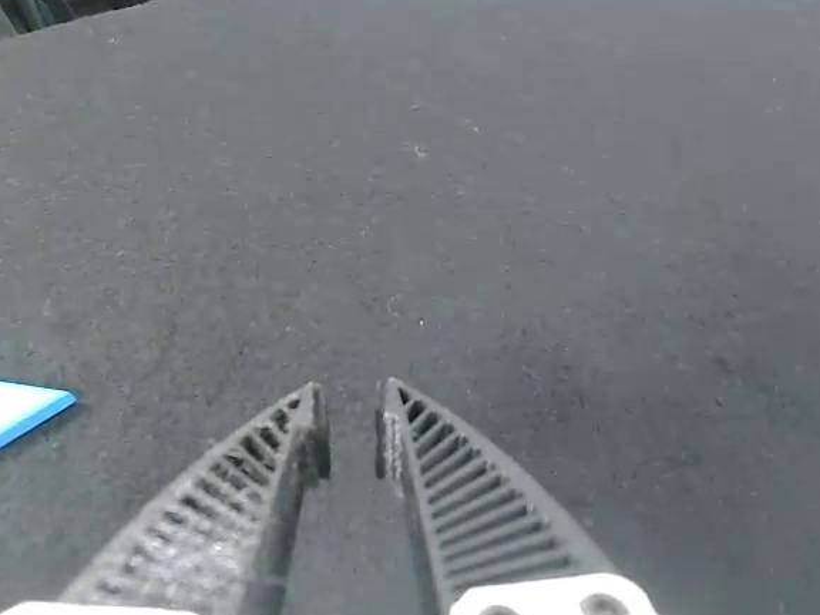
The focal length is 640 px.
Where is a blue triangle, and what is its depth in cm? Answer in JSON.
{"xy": [9, 409], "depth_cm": 22.3}
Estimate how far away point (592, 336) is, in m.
0.22
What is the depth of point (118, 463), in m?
0.21
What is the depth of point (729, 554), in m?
0.18
